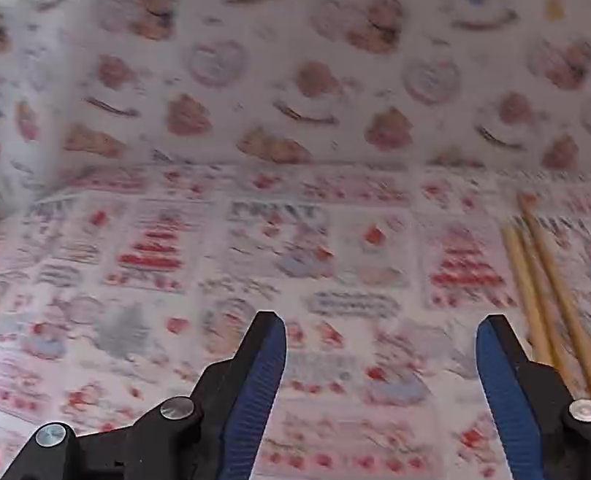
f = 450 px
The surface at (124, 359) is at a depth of 7.9 in.
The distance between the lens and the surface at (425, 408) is 6.9 in.
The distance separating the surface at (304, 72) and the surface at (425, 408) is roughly 7.7 in.
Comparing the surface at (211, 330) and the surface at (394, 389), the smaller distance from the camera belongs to the surface at (394, 389).
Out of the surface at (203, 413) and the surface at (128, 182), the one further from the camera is the surface at (128, 182).
